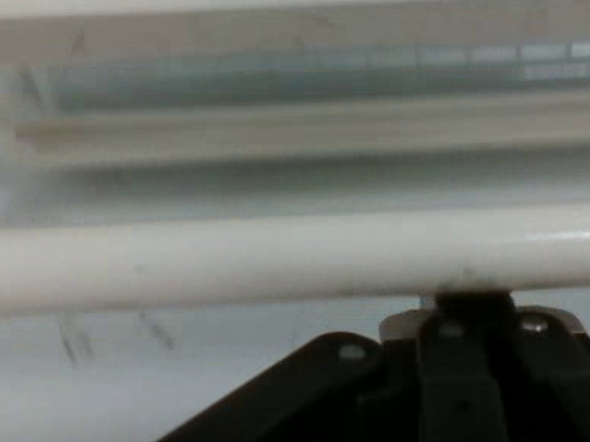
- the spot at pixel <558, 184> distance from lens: 443 mm.
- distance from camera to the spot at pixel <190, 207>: 441 mm.
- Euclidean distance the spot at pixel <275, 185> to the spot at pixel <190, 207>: 43 mm.
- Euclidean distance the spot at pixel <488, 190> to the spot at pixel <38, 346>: 217 mm.
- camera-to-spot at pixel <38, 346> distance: 399 mm.
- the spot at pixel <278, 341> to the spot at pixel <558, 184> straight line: 157 mm.
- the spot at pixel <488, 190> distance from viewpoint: 441 mm.
